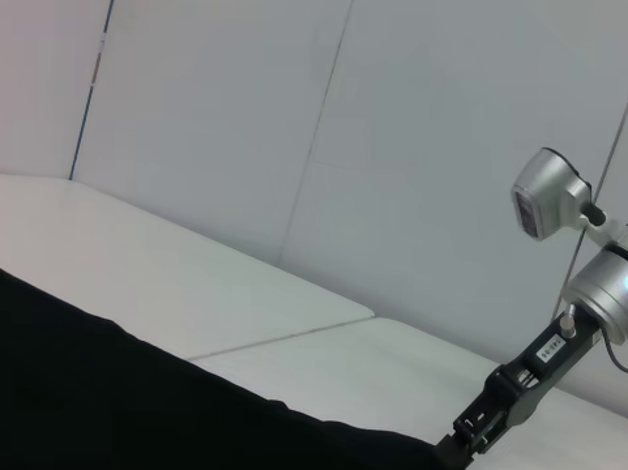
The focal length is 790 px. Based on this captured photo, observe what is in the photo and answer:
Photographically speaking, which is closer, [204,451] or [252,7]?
[204,451]

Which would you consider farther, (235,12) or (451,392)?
(235,12)

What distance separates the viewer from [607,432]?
0.763 m

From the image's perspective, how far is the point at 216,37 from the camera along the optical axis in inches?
40.74

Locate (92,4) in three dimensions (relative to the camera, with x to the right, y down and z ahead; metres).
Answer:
(-0.296, -0.308, 1.076)

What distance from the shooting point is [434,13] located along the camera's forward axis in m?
0.902

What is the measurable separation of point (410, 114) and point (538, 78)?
0.150 meters

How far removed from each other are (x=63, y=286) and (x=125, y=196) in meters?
0.401

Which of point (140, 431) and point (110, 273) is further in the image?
point (110, 273)

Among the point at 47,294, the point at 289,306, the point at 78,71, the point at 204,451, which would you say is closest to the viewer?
the point at 204,451

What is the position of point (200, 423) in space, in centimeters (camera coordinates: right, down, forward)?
(-7.4, 12.3, 52.4)

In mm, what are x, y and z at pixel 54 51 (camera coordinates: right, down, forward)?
(-340, -241, 1060)

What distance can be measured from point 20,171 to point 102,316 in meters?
0.483

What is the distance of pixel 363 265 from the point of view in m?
0.966

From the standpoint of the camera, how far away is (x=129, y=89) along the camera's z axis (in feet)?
3.613

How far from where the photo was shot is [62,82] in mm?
1084

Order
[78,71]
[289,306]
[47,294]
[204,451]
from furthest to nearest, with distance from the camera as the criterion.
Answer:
[78,71] → [289,306] → [47,294] → [204,451]

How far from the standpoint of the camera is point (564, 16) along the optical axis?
2.751 ft

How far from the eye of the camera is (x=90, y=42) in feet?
3.588

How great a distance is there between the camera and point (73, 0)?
3.459ft

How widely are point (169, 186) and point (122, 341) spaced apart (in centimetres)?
48.5

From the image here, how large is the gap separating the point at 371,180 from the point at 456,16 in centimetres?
21.2

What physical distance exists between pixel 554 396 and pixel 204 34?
24.44 inches
